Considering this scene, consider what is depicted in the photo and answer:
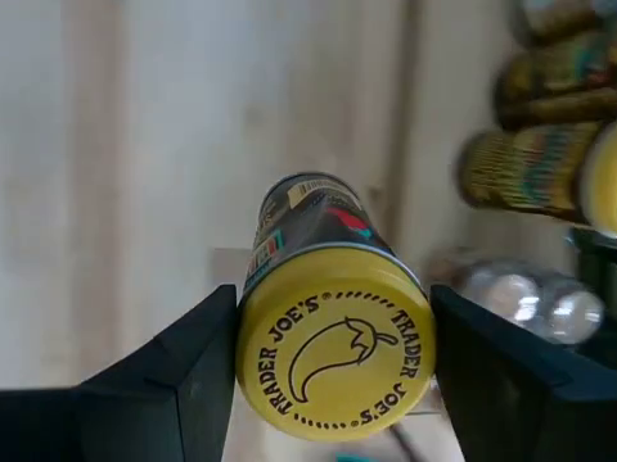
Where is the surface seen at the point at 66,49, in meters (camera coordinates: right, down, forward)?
(-0.145, -0.109, 0.242)

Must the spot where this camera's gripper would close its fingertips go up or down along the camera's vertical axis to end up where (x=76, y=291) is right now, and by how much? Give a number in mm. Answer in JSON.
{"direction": "down", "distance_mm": 21}

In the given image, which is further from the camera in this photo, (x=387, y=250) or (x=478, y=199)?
(x=478, y=199)

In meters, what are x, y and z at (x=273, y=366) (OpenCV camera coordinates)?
(-0.008, 0.030, 0.091)

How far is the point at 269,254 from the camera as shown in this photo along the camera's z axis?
106mm

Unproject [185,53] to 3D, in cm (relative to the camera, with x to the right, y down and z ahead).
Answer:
(-7.7, -11.1, 25.7)

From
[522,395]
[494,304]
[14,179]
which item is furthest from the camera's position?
[14,179]

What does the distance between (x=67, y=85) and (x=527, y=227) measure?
0.31 m

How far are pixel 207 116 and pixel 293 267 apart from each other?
0.667ft

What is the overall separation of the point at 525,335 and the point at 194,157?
233mm

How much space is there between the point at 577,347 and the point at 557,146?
117mm

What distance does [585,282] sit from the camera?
0.911ft

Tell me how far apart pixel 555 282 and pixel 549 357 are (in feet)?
0.63

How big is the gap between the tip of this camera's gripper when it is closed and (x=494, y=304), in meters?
0.14

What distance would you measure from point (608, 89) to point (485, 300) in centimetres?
11.2

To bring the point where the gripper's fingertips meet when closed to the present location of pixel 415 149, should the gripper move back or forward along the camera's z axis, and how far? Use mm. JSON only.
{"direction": "forward", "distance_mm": 148}

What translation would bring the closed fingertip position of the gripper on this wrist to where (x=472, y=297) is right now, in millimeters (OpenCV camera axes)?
(80, 16, 114)

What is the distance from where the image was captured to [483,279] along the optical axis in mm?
221

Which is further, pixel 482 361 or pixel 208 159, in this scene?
pixel 208 159

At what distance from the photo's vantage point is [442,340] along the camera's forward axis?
0.299ft

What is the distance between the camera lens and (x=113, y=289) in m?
0.27

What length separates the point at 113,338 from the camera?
0.900 feet

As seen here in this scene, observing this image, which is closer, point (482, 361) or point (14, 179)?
point (482, 361)

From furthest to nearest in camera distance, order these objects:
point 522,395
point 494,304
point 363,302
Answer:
point 494,304
point 363,302
point 522,395

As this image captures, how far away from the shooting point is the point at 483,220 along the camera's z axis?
0.896 feet

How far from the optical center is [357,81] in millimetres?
285

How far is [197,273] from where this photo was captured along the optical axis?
0.28 m
